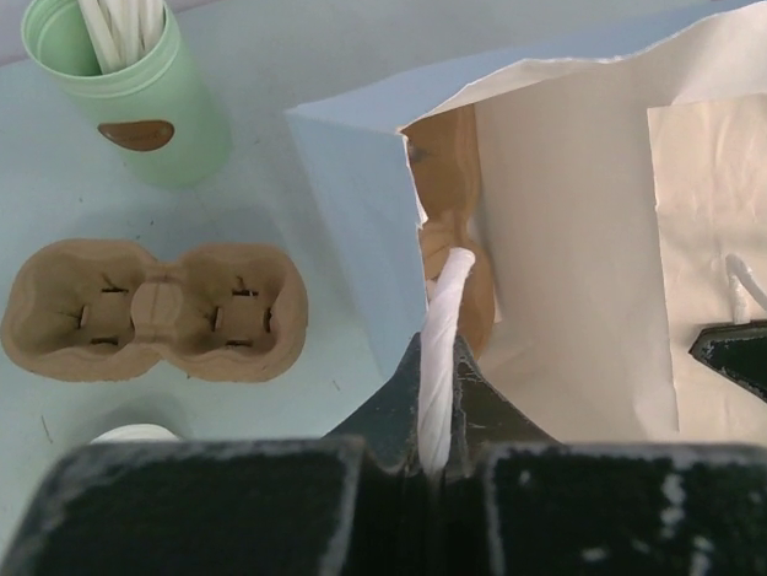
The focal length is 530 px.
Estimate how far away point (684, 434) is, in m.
0.229
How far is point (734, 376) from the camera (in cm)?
20.4
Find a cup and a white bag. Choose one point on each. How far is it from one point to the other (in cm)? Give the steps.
Cup: at (152, 112), depth ≈ 42.6 cm
White bag: at (648, 130), depth ≈ 18.3 cm
Offset across the image ≈ 32.2 cm
Depth offset = 42.6 - 18.3 = 24.3 cm
Distance = √(offset across the image² + depth offset²) = √(32.2² + 24.3²) = 40.3 cm
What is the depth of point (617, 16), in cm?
65.3
